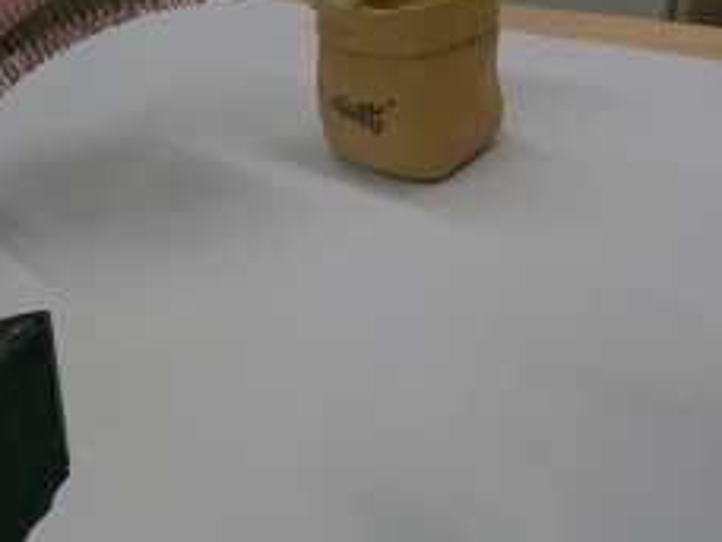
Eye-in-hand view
- please estimate depth for the point at (448,337)
- I'd say 229 mm.
- Camera distance of the point at (413,185)?
- About 309 mm from the camera.
- Please tell me the depth of the point at (302,454) as seen from the camera.
- About 199 mm.
- How much distance lies between the point at (413,185) and the point at (261,388), point to point?
- 128 mm or so.
